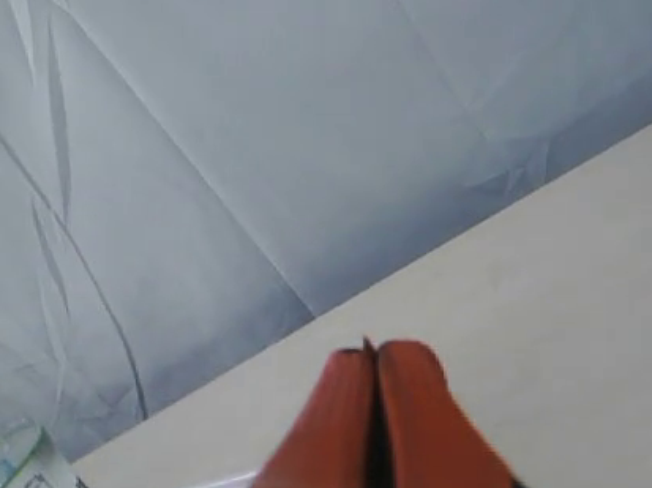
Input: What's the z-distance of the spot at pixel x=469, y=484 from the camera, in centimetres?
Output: About 7.9 cm.
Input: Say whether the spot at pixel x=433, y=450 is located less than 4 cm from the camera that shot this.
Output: Nope.
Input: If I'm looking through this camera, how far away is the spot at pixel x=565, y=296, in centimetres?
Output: About 54.0 cm.
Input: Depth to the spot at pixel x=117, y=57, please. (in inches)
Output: About 28.3 in.
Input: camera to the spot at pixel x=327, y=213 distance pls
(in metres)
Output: About 0.790 m.
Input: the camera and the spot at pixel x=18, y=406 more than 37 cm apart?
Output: Yep.
